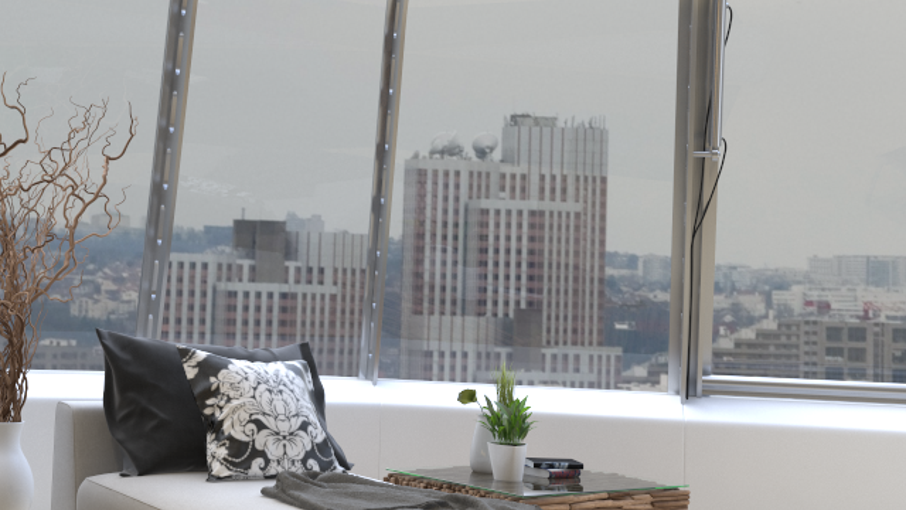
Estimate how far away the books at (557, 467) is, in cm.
551.0
